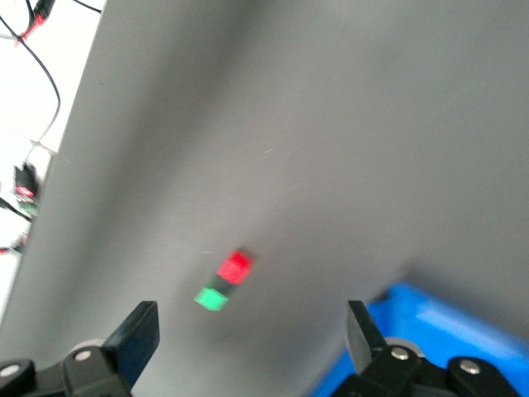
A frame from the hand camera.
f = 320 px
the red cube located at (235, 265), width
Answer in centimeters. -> It measures about 4.7 cm.
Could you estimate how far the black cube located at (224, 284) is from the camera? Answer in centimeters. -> It's roughly 56.2 cm from the lens.
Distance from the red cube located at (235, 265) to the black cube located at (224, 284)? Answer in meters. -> About 0.052 m apart.
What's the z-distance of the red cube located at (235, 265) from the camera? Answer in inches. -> 21.1 in or so.
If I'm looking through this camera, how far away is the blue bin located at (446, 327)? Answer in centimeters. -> It's 48.3 cm away.
